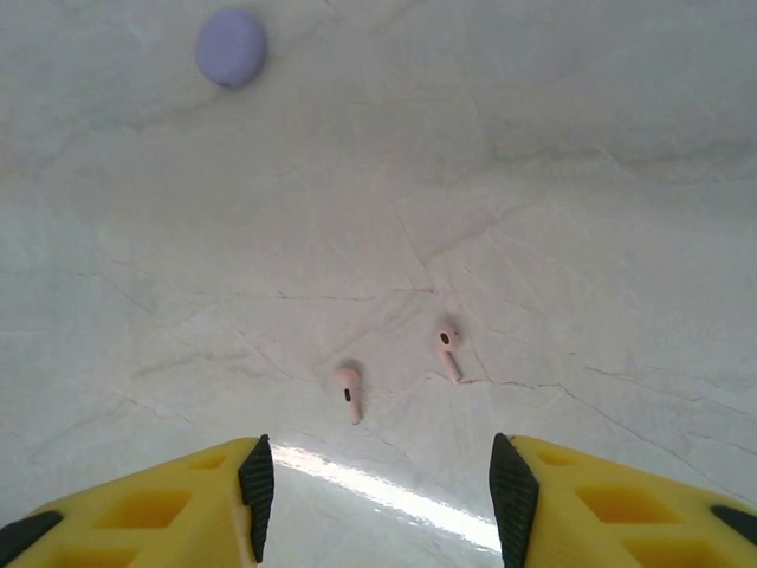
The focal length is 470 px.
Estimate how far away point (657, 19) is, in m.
0.230
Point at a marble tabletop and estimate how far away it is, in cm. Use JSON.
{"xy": [568, 178], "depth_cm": 24.1}
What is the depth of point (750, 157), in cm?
21.4
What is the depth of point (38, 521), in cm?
6.2
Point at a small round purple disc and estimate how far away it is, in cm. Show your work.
Pixel: (230, 46)
Edges: (196, 40), (265, 54)
Span in pixels = √((265 - 196)² + (54 - 40)²) = 70 px
Real span ≈ 4.9 cm
Distance from the camera = focal length · real span / span in pixels = 470 · 4.9 / 70 = 32.9 cm
